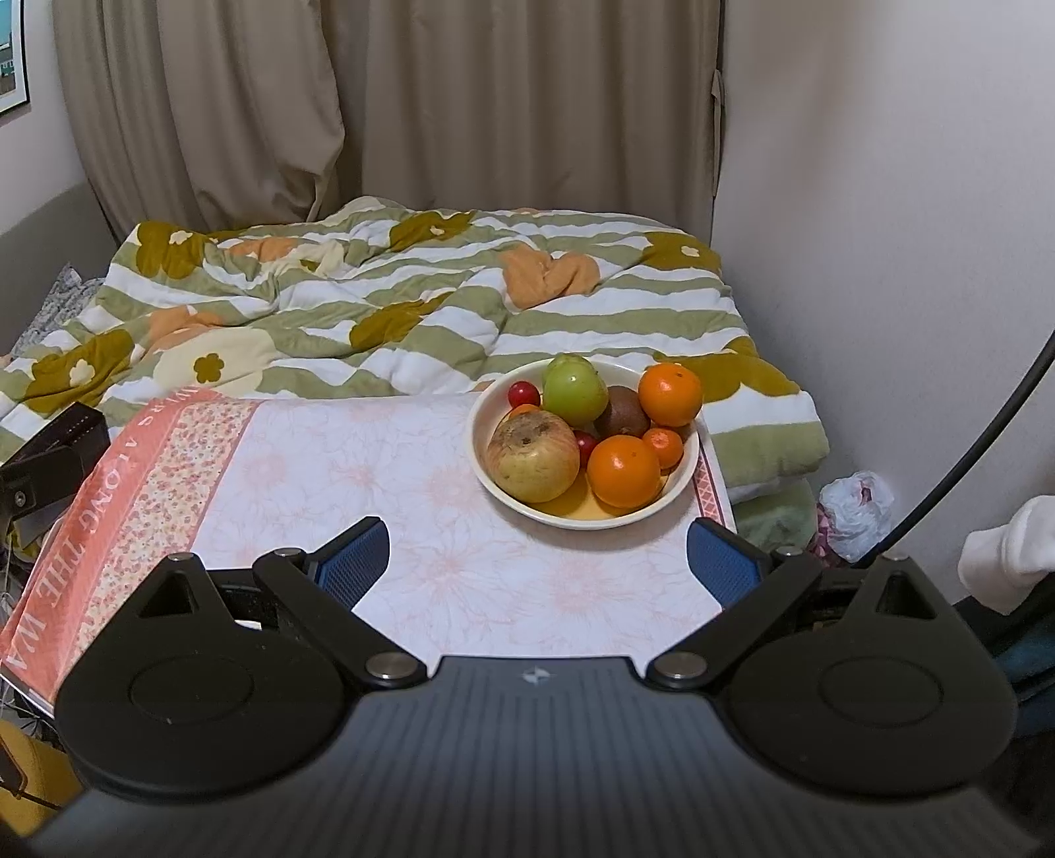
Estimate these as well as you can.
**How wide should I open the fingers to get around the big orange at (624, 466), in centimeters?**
5.7

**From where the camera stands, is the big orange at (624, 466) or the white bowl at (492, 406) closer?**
big orange

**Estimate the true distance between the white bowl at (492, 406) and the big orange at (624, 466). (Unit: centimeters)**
14.5

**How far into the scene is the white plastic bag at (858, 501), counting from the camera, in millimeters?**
690

